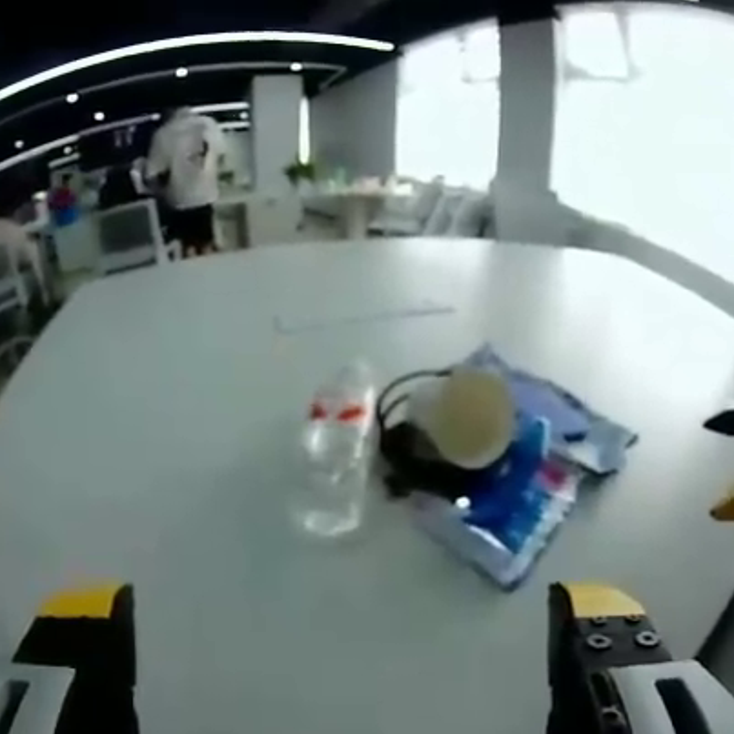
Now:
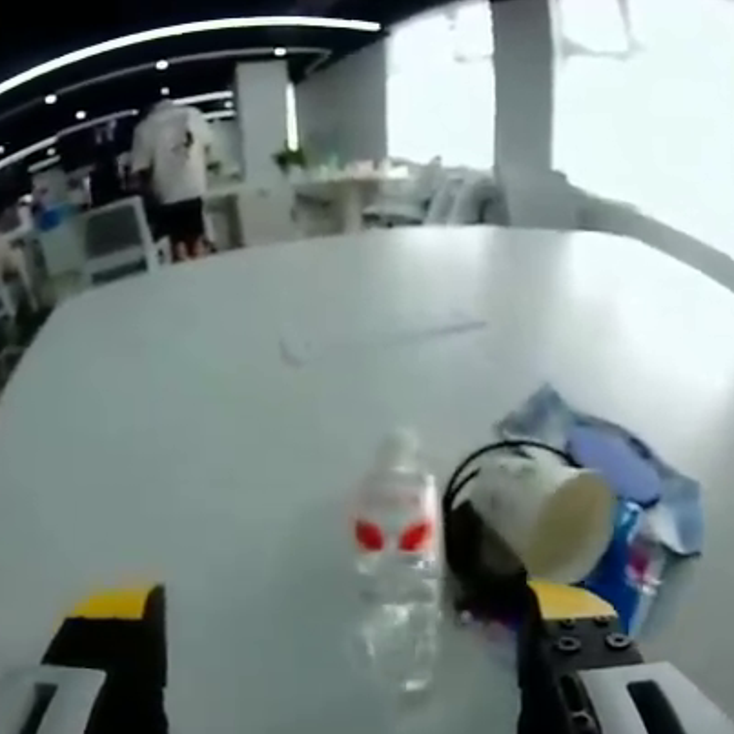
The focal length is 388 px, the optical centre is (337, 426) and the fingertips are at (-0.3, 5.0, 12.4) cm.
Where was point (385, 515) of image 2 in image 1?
[333, 403]
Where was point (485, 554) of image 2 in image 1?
[415, 450]
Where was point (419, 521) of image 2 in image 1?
[357, 406]
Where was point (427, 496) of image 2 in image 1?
[366, 395]
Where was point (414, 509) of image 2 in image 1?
[354, 399]
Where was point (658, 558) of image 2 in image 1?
[575, 473]
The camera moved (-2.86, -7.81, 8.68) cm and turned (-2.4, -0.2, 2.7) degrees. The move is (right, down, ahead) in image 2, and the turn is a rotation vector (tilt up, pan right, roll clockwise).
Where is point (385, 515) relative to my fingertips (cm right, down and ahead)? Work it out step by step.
Same point in image 1: (333, 403)
Lens distortion: small
Corrected for the turn = (333, 403) rotated by (2.4, 0.2, -2.7) degrees = (333, 387)
Disparity in y = 387 − 515 = -128 px
Pixels from centre = 387 − 426 = -39 px
Depth = (focal length × move down − pixels from centre × move ahead) ÷ disparity = (388 × (-7.81) − (-39) × 8.68) ÷ (-128) = (-3030.28 − (-338.52)) ÷ (-128) = -2691.76 ÷ (-128) = 21.0 cm
Right of the camera ≈ 2.7 cm
Down from the camera ≈ 5.0 cm
From the fingertips = (right, down, depth) − fingertips = (2.7, 5.0, 21.0) − (-0.3, 5.0, 12.4) = (3.0, 0.0, 8.6) cm
Would closing now pinch that exact spot? no
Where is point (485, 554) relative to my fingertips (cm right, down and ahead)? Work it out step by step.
Same point in image 1: (415, 450)
Lens distortion: too large to triangulate
Depth ≈ 22.9 cm
Right of the camera ≈ 9.6 cm
Down from the camera ≈ 8.3 cm
From the fingertips = (right, down, depth) − fingertips = (9.6, 8.3, 22.9) − (-0.3, 5.0, 12.4) = (9.9, 3.3, 10.5) cm
Would closing now pinch that exact spot? no
